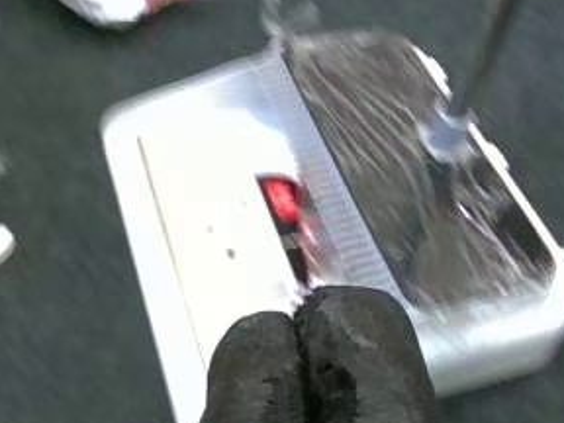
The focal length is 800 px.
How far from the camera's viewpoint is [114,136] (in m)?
0.540

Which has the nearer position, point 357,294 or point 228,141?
point 357,294

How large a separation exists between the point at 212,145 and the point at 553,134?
0.841ft

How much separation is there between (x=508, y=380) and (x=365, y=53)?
22.0cm

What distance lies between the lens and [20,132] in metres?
0.546

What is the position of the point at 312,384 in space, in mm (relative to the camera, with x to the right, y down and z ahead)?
(3, 17, 80)

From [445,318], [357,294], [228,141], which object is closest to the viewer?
[357,294]

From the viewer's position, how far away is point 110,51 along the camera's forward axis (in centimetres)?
60.7

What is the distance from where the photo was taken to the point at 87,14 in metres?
0.603

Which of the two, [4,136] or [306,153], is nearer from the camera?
[306,153]

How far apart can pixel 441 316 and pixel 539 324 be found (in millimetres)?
62

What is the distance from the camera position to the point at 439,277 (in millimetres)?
406

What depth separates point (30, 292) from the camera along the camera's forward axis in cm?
46.3

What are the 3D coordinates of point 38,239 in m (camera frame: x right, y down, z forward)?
(-0.151, 0.017, 0.487)

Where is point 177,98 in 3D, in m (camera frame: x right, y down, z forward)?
(-0.073, -0.079, 0.552)

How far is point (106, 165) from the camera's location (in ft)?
1.742

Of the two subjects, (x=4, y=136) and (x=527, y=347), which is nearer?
(x=527, y=347)

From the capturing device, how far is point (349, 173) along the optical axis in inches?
17.55

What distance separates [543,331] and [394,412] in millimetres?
380

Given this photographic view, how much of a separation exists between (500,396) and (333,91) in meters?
0.203

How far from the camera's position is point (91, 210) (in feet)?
1.657

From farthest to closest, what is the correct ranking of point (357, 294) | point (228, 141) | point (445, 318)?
point (228, 141) > point (445, 318) > point (357, 294)

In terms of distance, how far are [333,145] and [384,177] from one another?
3.5 centimetres
